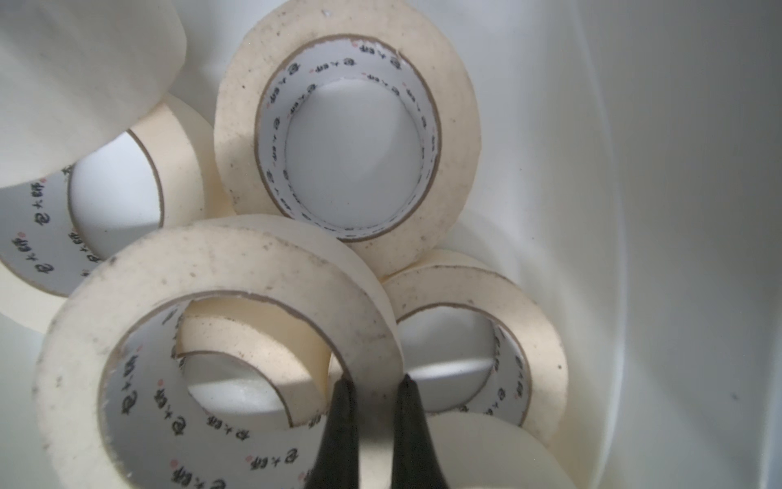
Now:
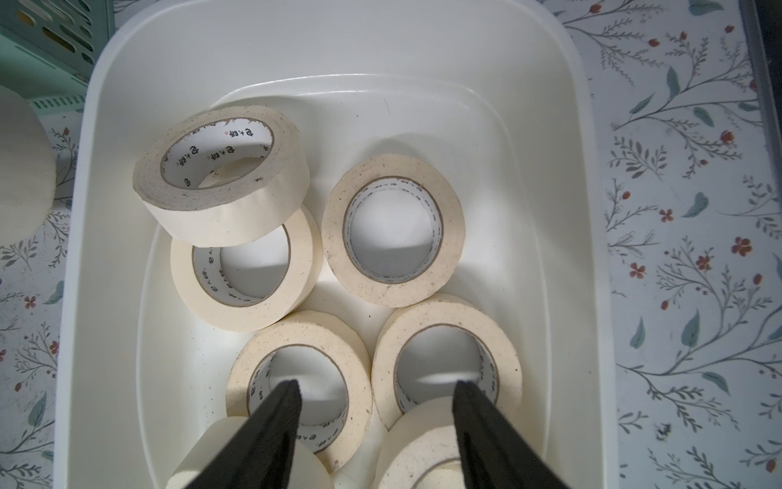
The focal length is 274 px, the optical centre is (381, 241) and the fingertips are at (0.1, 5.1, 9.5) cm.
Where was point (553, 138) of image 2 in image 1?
out of view
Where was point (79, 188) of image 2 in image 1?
out of view
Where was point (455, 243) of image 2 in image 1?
[462, 163]
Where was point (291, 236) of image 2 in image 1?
[158, 163]
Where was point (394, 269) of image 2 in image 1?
[360, 217]
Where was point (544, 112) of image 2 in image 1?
out of view
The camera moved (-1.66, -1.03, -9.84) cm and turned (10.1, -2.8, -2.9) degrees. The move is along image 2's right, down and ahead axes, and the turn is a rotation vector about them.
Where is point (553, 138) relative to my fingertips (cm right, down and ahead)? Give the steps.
In image 1: out of view, so can't triangulate
Depth ≈ 19.7 cm
Right of the camera ≈ 12.4 cm
Down from the camera ≈ -6.9 cm
Offset = (right, down, depth) - fingertips = (12.4, -6.9, 19.7) - (0.1, 5.1, 9.5) = (12.3, -12.0, 10.2) cm
Between the fingers? no
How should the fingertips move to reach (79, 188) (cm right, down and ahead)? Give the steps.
In image 1: out of view, so can't triangulate
Depth ≈ 19.3 cm
Right of the camera ≈ -21.3 cm
Down from the camera ≈ -3.5 cm
Offset = (right, down, depth) - fingertips = (-21.3, -3.5, 19.3) - (0.1, 5.1, 9.5) = (-21.4, -8.6, 9.8) cm
Between the fingers? no
